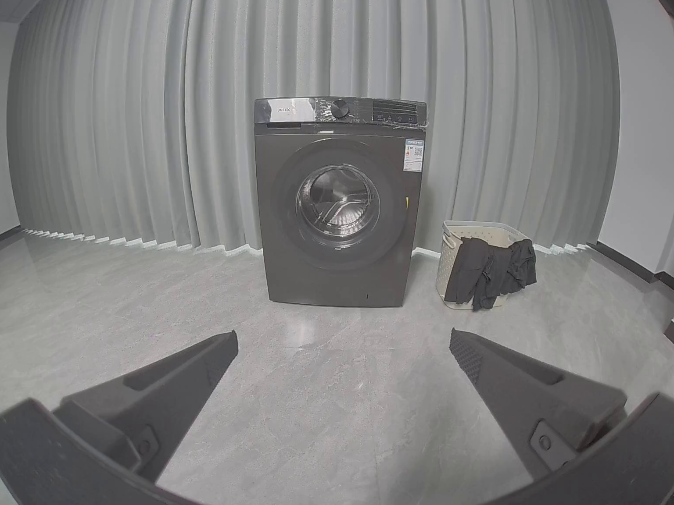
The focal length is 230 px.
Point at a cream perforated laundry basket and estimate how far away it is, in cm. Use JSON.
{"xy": [495, 233], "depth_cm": 104.4}
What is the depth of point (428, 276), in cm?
121.0
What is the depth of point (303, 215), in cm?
82.9
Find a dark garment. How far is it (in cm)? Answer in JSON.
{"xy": [486, 270], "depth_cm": 77.9}
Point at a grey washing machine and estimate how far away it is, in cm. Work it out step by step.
Pixel: (337, 163)
Endpoints: (258, 197), (418, 205)
Apparent span = sqrt((418 - 258)^2 + (205 - 197)^2) = 160 px
Actual span: about 58.4 cm
Depth = focal length * actual span / apparent span = 230 * 58.4 / 160 = 84.0 cm
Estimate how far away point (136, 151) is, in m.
1.202
